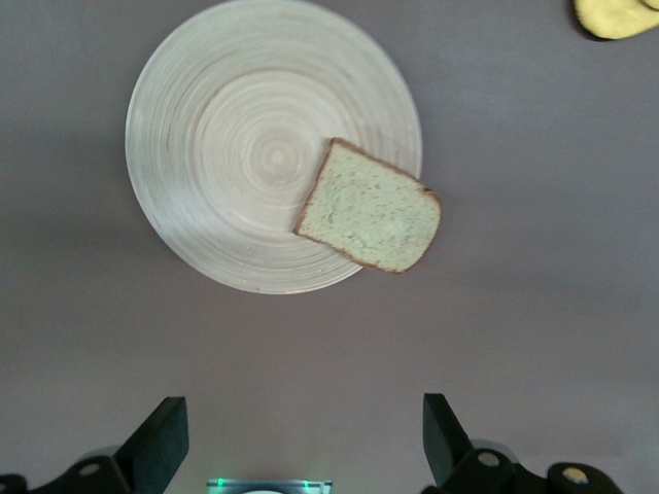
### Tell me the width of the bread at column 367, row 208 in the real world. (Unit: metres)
It's about 0.140 m across.

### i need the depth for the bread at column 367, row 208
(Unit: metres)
Roughly 0.432 m.

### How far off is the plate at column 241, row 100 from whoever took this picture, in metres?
About 0.419 m from the camera.

